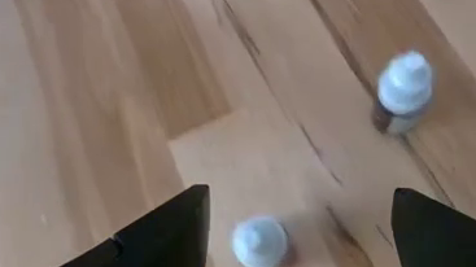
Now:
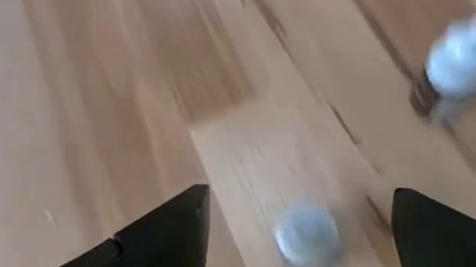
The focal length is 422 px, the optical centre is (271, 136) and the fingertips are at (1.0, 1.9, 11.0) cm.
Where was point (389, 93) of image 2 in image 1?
[352, 110]
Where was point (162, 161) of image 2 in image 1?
[144, 172]
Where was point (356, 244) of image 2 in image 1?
[315, 247]
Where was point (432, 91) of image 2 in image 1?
[385, 110]
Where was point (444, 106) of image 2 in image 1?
[397, 123]
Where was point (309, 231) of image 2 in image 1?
[267, 236]
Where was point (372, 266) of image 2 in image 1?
[328, 266]
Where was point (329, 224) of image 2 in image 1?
[282, 230]
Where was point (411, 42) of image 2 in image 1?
[375, 61]
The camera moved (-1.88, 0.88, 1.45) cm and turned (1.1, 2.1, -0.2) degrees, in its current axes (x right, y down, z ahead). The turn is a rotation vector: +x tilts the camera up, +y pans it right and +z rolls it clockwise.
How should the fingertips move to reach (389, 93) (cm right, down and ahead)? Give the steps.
In image 1: (352, 110)
Lens distortion: small
With the camera's turn undone = (352, 110) rotated by (-1.1, -2.1, 0.2) degrees = (336, 119)
Parallax in x = 336 − 389 = -53 px
Pixels from centre = 336 − 271 = 65 px
Depth = (focal length × move right − pixels from centre × move ahead) / parallax = (422 × (-1.88) − 65 × 1.45) / (-53) = (-793.36 − 94.25) / (-53) = -887.61 / (-53) = 16.7 cm
Right of the camera = (x − centre x) × depth / focal length = (389 − 271) × 16.7 / 422 = 4.7 cm
Down from the camera = (y − centre y) × depth / focal length = (93 − 136) × 16.7 / 422 = -1.7 cm
Offset = (right, down, depth) − fingertips = (4.7, -1.7, 16.7) − (1.0, 1.9, 11.0) = (3.7, -3.6, 5.7) cm
Between the fingers? no
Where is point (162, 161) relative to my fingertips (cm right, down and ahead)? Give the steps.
In image 1: (144, 172)
Lens distortion: small
With the camera's turn undone = (144, 172) rotated by (-1.1, -2.1, 0.2) degrees = (127, 180)
Parallax in x = 127 − 162 = -35 px
Pixels from centre = 127 − 271 = -144 px
Depth = (focal length × move right − pixels from centre × move ahead) / parallax = (422 × (-1.88) − (-144) × 1.45) / (-35) = (-793.36 − (-208.8)) / (-35) = -584.56 / (-35) = 16.7 cm
Right of the camera = (x − centre x) × depth / focal length = (162 − 271) × 16.7 / 422 = -4.3 cm
Down from the camera = (y − centre y) × depth / focal length = (161 − 136) × 16.7 / 422 = 1.0 cm
Offset = (right, down, depth) − fingertips = (-4.3, 1.0, 16.7) − (1.0, 1.9, 11.0) = (-5.3, -0.9, 5.7) cm
Between the fingers? no
